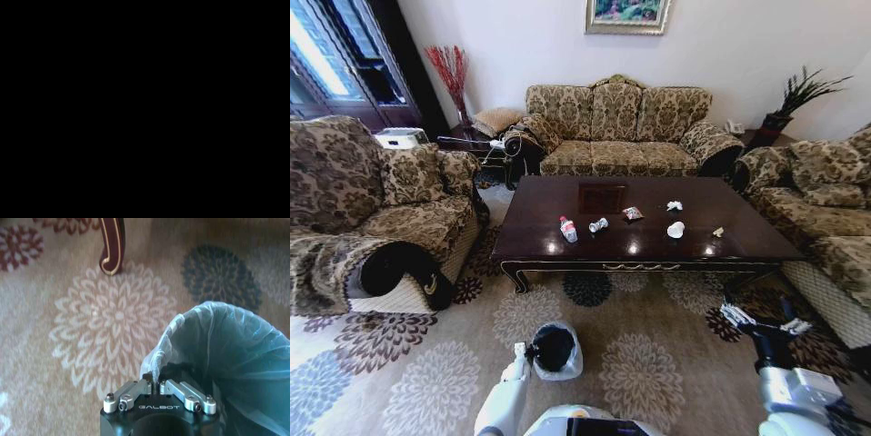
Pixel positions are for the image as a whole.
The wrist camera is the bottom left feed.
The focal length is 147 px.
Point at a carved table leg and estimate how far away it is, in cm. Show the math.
Position in the image: (111, 245)
Endpoints: (104, 246), (124, 247)
Apparent size = √((124 - 104)² + (247 - 246)²) = 20 px
Physical size ≈ 8.1 cm
Distance = focal length × physical size / apparent size = 147 × 8.1 / 20 = 59.5 cm
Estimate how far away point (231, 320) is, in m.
0.22
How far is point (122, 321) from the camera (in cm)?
58.1
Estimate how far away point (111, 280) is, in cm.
65.9
